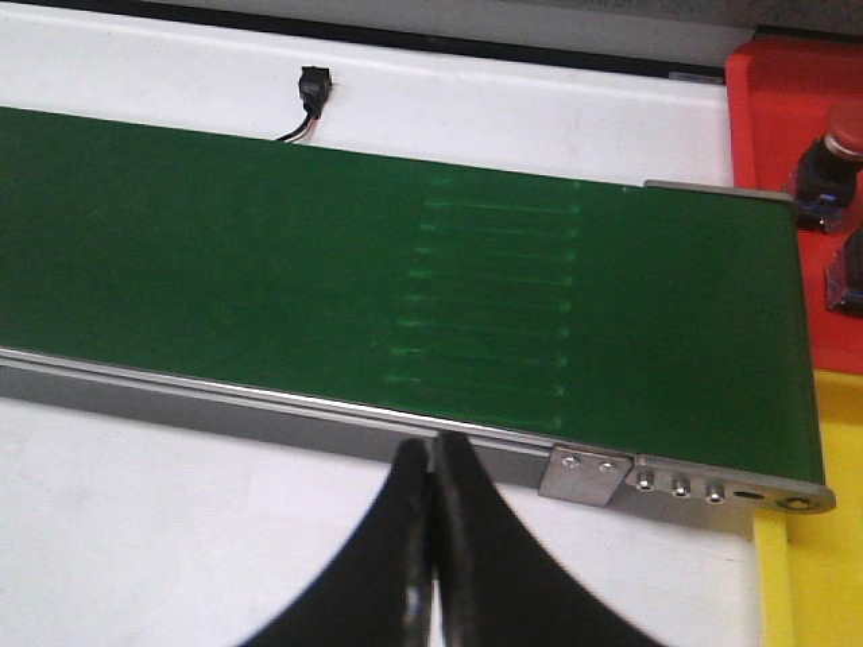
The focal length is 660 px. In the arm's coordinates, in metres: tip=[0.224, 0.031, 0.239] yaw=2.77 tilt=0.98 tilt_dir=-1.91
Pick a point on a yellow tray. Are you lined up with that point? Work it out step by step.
Yellow tray: at (811, 556)
Spot straight below the gripper: (470, 645)
Offset right in the picture: about 0.163 m
Offset up in the picture: about 0.042 m
Picture right, in the arm's axes = (cos(yaw), sin(yaw)) = (cos(2.77), sin(2.77)) = (-0.932, 0.363)
Picture up, in the arm's axes = (-sin(yaw), cos(yaw)) = (-0.363, -0.932)
Move = offset right * picture right + offset up * picture up = 0.163 * (-0.932, 0.363) + 0.042 * (-0.363, -0.932) = (-0.167, 0.020) m
Goal = tip + move = (0.224, 0.031) + (-0.167, 0.020) = (0.057, 0.051) m
Distance to move = sqrt((-0.167)^2 + 0.020^2) = 0.168 m
Lined up (within 0.02 m)? 0.168 >= 0.02, so no
